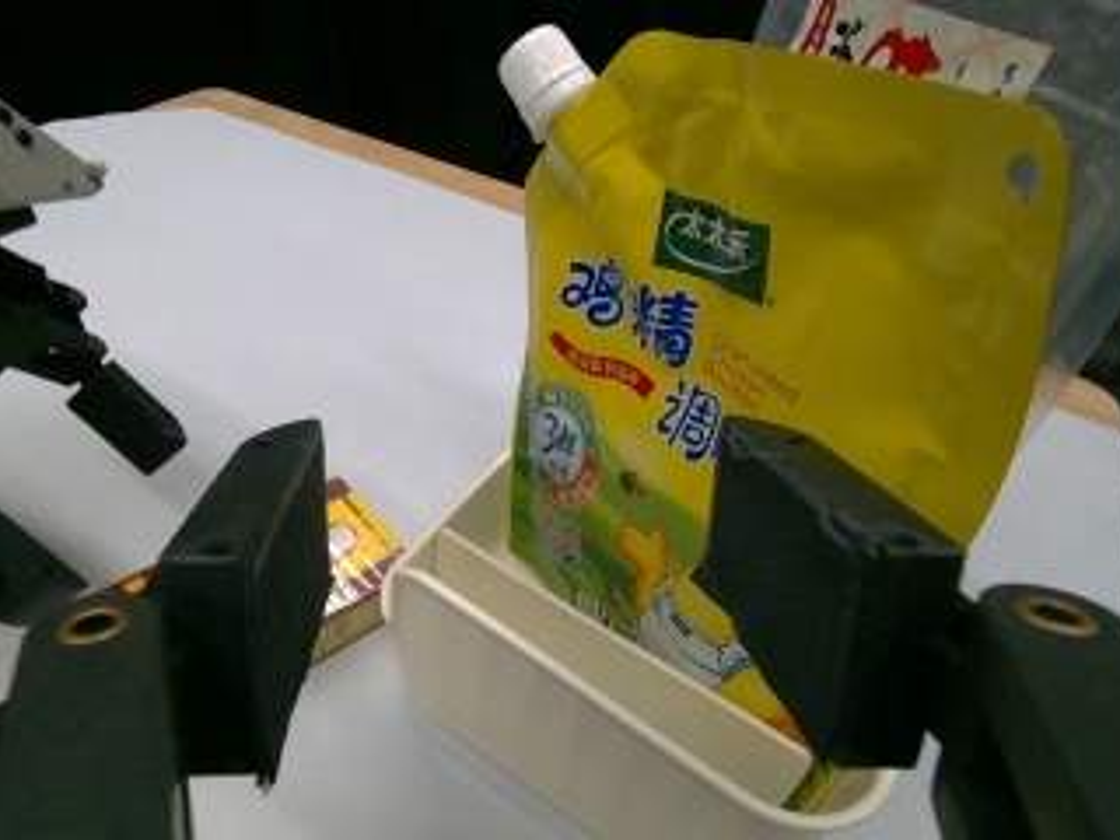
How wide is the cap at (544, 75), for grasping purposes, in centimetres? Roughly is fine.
2 centimetres wide.
